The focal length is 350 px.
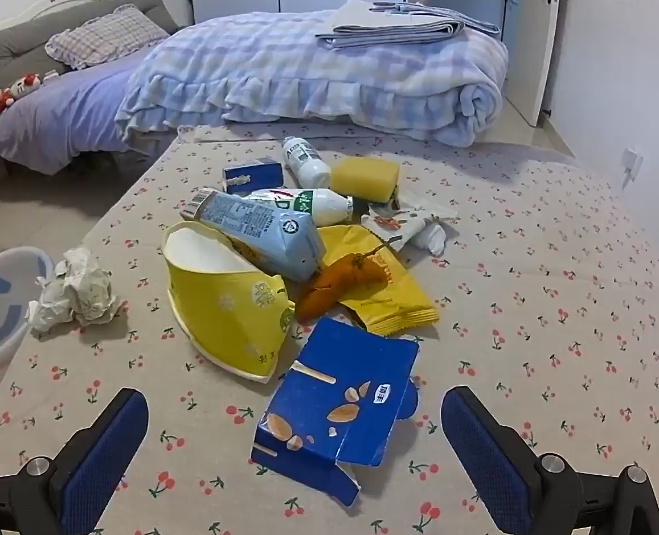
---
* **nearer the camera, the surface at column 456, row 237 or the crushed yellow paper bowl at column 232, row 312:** crushed yellow paper bowl at column 232, row 312
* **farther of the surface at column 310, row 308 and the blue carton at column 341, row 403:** surface at column 310, row 308
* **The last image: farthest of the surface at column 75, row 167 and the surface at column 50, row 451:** surface at column 75, row 167
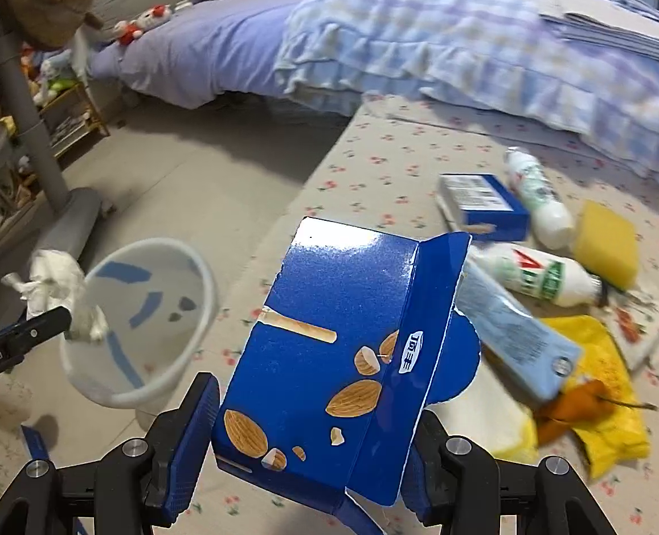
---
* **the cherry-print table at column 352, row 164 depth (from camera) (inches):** 14.4
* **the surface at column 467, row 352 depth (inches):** 4.0
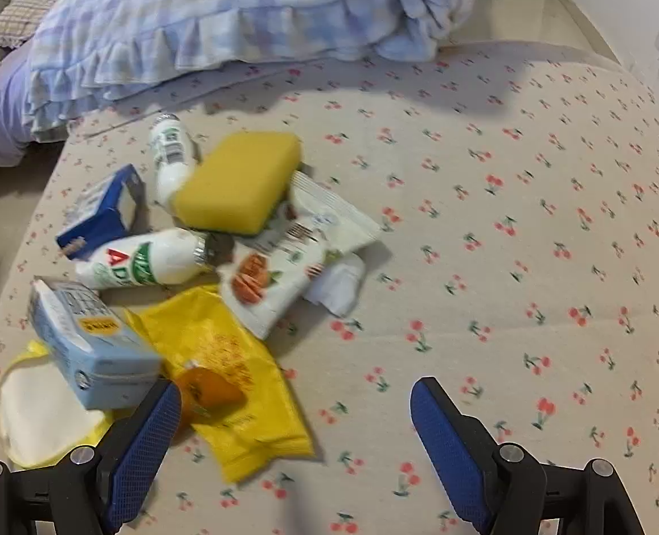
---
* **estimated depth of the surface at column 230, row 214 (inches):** 8.0
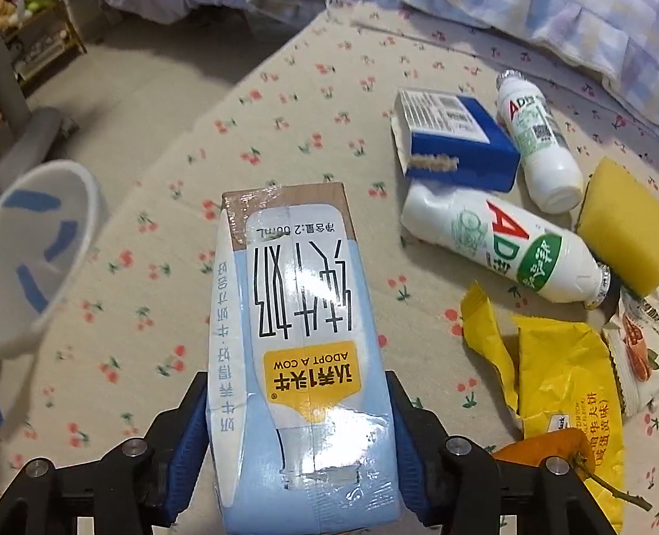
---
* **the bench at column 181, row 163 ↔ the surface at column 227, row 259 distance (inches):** 5.6
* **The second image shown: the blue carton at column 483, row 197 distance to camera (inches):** 10.0
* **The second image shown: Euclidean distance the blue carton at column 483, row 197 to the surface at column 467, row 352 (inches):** 7.4
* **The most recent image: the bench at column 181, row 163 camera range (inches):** 8.6
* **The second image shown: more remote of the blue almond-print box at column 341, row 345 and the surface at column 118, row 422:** surface at column 118, row 422
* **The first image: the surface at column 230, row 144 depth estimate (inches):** 19.1
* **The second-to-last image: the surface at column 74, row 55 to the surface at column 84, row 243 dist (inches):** 13.3
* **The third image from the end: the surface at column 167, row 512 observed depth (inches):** 2.1
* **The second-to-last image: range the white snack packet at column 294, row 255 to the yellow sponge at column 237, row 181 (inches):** 2.4
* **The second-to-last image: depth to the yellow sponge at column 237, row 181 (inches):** 8.3
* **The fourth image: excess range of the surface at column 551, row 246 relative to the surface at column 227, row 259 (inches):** 1.1
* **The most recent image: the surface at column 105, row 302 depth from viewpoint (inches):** 7.0
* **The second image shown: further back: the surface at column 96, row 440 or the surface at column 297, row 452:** surface at column 96, row 440
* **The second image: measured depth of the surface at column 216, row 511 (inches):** 7.1
